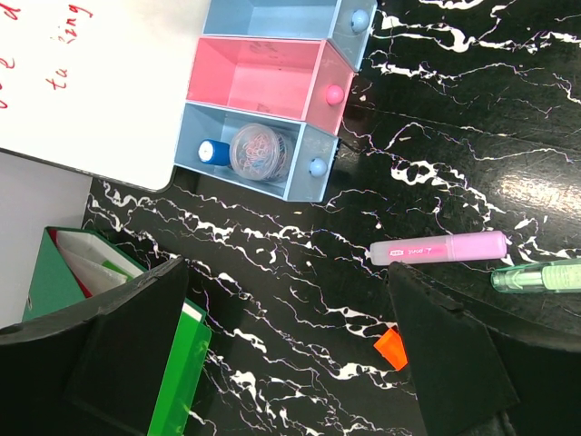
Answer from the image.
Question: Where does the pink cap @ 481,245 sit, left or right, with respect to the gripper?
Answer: right

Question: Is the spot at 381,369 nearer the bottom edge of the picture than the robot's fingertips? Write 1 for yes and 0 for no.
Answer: 1

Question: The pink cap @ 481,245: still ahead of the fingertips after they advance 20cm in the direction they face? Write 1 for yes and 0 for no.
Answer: 0

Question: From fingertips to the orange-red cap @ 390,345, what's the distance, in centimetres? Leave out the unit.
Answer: 23.5

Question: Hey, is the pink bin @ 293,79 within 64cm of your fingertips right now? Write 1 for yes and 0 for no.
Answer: 1

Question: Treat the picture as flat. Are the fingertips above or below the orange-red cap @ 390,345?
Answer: above

